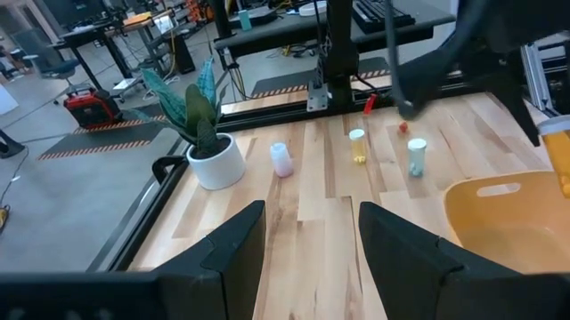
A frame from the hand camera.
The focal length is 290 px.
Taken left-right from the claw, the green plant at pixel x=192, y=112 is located 166 mm to the left.
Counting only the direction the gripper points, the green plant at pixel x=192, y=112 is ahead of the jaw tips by 370 mm.
